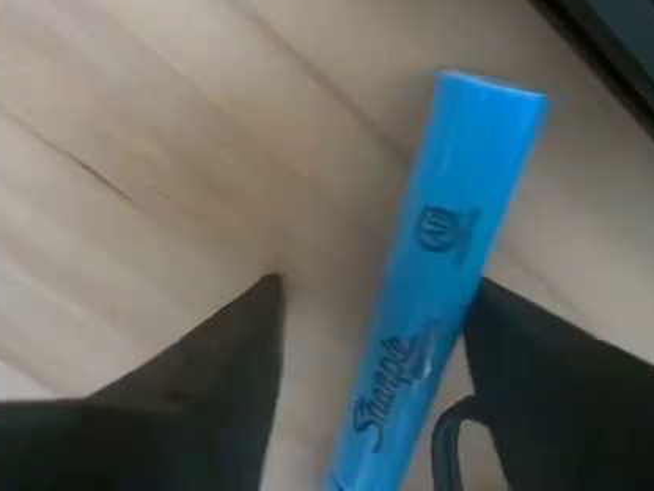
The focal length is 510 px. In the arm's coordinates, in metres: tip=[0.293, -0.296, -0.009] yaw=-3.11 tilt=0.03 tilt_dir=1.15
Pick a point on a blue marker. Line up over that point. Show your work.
Blue marker: at (440, 265)
Going straight down, the gripper lands at: (377, 297)
Gap right in the image ≈ 0.008 m
Gap up in the image ≈ 0.019 m
Image right, in the arm's axes = (cos(yaw), sin(yaw)) = (cos(-3.11), sin(-3.11)) = (-1.000, -0.032)
Image up, in the arm's axes = (-sin(yaw), cos(yaw)) = (0.032, -1.000)
Move = gap right · image right + gap up · image up = 0.008 · (-1.000, -0.032) + 0.019 · (0.032, -1.000) = (-0.007, -0.019) m
New position = tip + move = (0.293, -0.296) + (-0.007, -0.019) = (0.286, -0.315) m
Length of the move = √((-0.007)² + (-0.019)²) = 0.02025 m
Already lined up (within 0.02 m)? 0.02025 ≥ 0.02, so no
